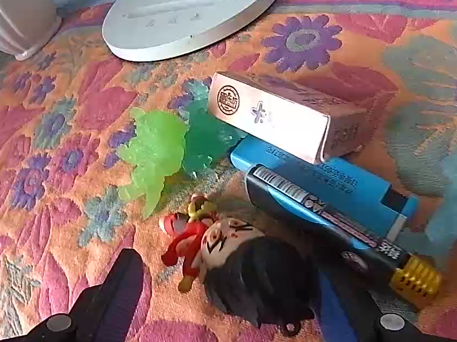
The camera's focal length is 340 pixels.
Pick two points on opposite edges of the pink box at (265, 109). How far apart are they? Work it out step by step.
Physical span ~ 6.7 cm
Edges: (210, 89), (360, 143)
Span in pixels = sqrt((360 - 210)**2 + (143 - 89)**2) = 159 px
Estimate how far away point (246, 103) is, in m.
0.129
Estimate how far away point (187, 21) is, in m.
0.216
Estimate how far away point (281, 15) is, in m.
0.209
